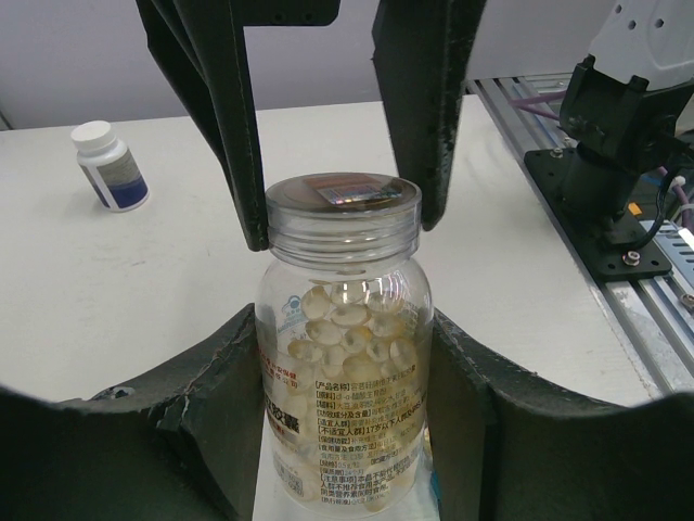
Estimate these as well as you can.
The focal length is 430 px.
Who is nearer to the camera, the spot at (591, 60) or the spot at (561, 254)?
spot at (591, 60)
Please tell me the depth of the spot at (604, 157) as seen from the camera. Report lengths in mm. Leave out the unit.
361
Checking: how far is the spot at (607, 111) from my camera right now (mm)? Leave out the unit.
337
